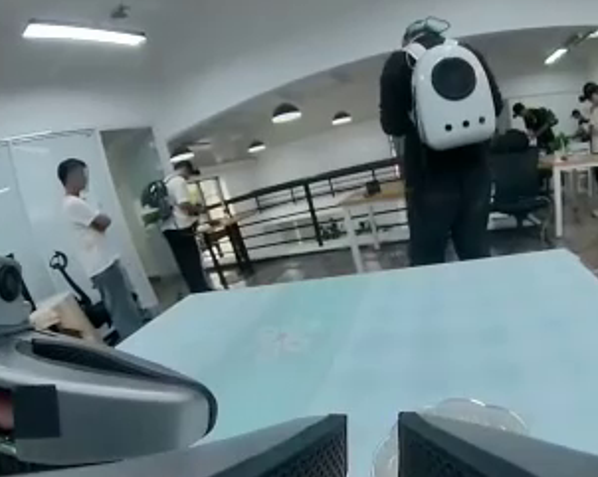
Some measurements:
Which of the spot at pixel <155, 351> and the spot at pixel <343, 70> is at the greater distance from the camera?
Between the spot at pixel <155, 351> and the spot at pixel <343, 70>, the object deeper in the scene is the spot at pixel <343, 70>.
What distance is there between the spot at pixel <244, 351> and the spot at pixel <501, 149> (m)?
The straight-line distance between the spot at pixel <244, 351> and the spot at pixel <501, 149> is 2.81 metres.
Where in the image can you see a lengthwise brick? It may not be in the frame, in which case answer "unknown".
unknown
